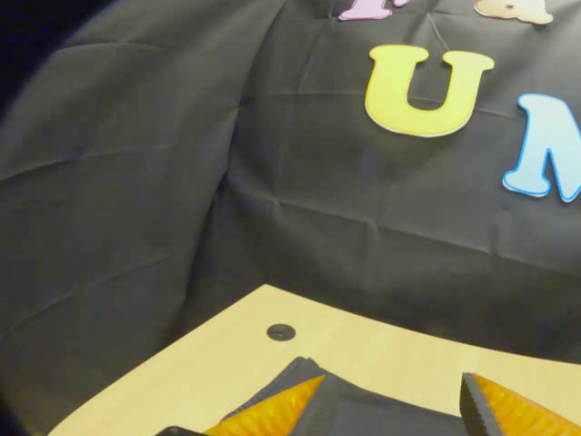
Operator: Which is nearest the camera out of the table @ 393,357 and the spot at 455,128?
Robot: The table @ 393,357.
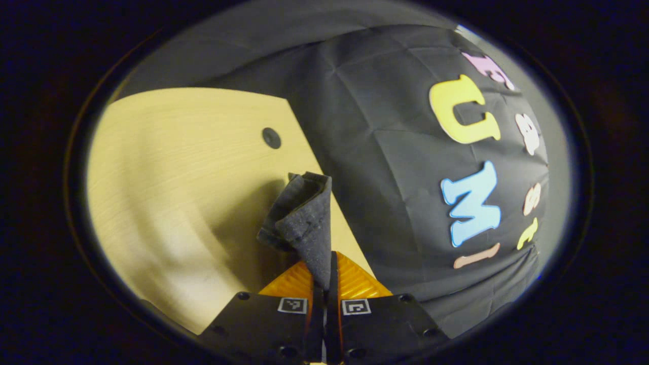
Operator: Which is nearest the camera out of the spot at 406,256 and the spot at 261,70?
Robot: The spot at 261,70.
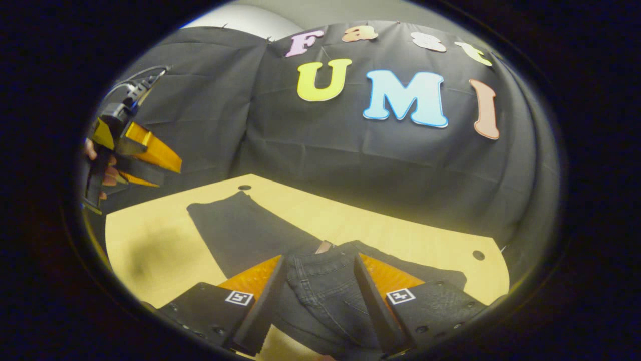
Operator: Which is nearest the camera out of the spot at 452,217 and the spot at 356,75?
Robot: The spot at 452,217.
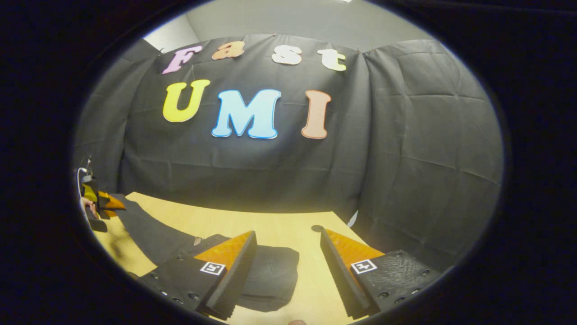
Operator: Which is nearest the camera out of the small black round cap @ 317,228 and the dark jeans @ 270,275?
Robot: The dark jeans.
